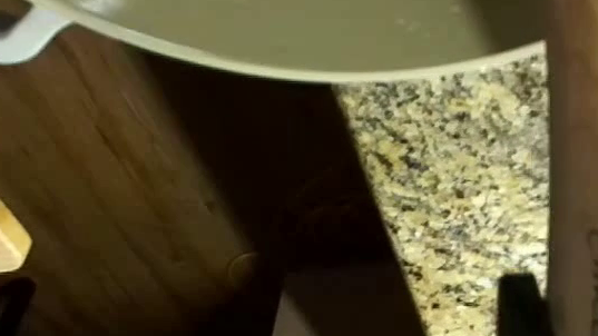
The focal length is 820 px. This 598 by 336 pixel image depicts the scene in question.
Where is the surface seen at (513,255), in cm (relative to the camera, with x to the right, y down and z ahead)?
(13.7, 5.5, 51.0)

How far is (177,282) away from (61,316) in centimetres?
40.5

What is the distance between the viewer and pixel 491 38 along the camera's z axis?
0.211m

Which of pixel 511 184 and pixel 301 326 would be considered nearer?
pixel 511 184

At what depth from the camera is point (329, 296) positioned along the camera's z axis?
69.66 inches

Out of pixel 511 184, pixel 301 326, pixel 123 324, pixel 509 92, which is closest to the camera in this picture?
pixel 509 92

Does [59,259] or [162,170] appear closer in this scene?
[162,170]

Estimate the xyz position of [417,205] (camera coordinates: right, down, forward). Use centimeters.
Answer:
(7.1, 2.2, 49.1)

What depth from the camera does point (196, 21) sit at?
9.21 inches

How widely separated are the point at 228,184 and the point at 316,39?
157.1cm

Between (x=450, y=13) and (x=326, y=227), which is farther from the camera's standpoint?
(x=326, y=227)

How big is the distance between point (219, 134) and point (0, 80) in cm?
41.0

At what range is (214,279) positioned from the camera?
2049 mm

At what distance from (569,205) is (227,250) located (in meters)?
1.831

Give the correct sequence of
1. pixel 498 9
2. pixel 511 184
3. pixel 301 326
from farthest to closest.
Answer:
pixel 301 326
pixel 511 184
pixel 498 9

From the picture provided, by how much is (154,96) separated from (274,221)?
0.390m

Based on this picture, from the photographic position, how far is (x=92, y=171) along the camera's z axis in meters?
1.844

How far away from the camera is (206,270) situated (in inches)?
80.00

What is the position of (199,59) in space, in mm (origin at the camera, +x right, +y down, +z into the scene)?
(-25, -28, 229)

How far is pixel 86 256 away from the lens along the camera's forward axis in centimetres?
207.1

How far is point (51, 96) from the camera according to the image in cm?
170.4

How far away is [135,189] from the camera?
6.106 ft

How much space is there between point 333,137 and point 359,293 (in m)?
0.352
